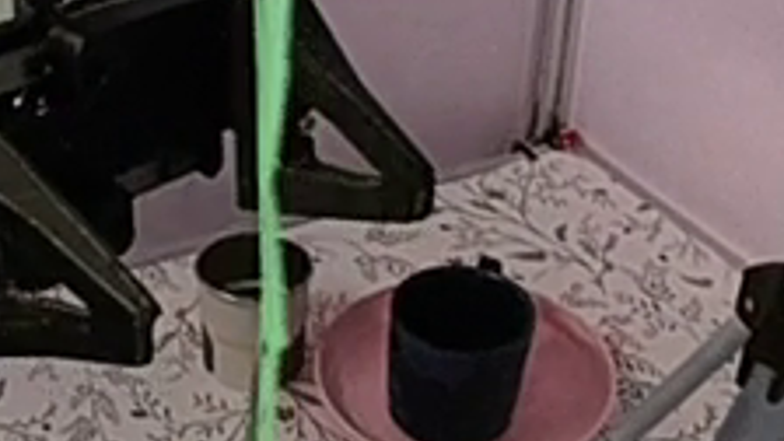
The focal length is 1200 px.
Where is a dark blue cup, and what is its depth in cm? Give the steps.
Pixel: (467, 302)
Edge pixels: (390, 355), (526, 355)
Size in pixels = 526 - 390 = 136 px
Actual size ≈ 8.2 cm
Depth = focal length × actual size / size in pixels = 1200 × 8.2 / 136 = 72.4 cm
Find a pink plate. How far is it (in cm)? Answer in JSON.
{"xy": [568, 400], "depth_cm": 73.2}
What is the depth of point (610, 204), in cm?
96.4
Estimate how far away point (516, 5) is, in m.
1.065
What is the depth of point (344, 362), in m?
0.773
